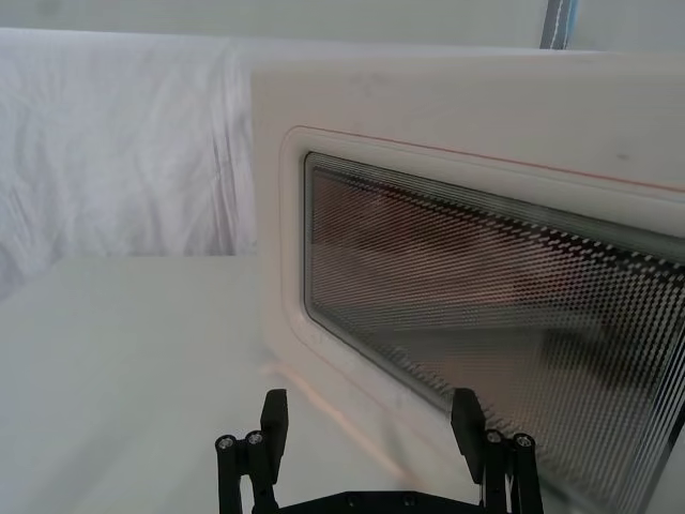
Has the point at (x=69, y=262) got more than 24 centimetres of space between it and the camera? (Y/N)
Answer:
Y
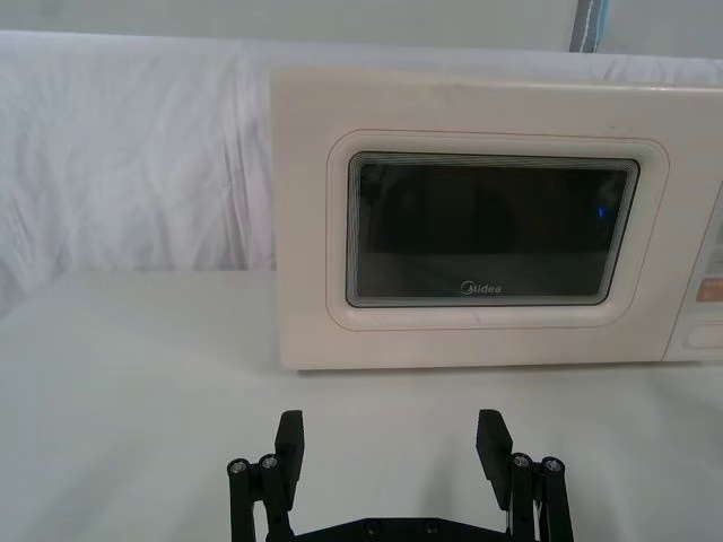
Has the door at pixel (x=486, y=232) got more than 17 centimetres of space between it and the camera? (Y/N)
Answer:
Y
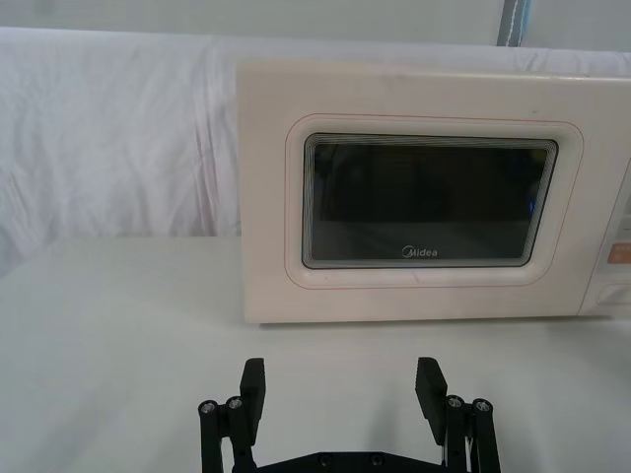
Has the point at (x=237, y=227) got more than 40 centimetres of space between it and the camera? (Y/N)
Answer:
Y
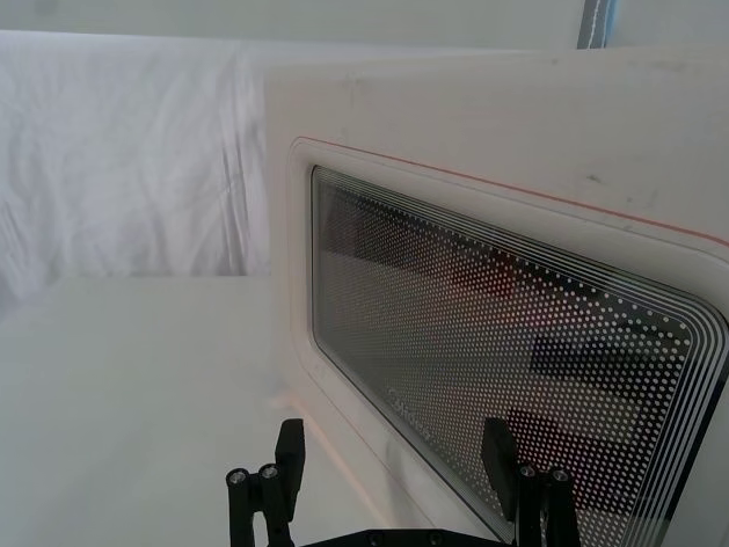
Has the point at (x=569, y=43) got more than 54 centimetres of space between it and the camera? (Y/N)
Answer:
Y
